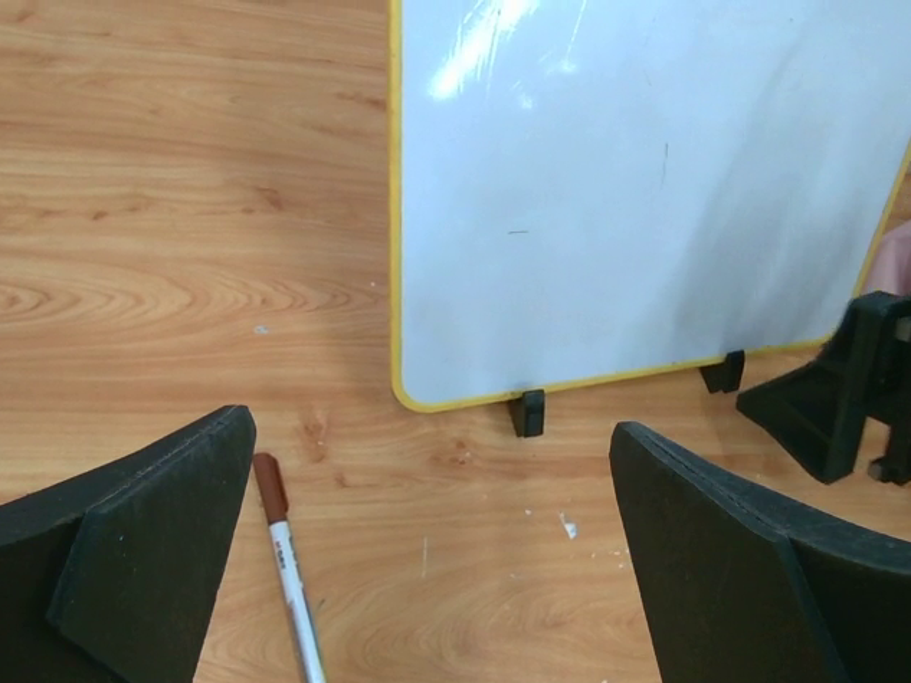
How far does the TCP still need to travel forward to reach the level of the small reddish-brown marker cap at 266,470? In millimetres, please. 92 mm
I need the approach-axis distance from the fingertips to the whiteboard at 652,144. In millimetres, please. 220 mm
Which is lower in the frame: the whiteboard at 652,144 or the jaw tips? the jaw tips
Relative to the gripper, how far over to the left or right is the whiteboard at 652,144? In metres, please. 0.115 m right
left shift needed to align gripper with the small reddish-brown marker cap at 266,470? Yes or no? yes
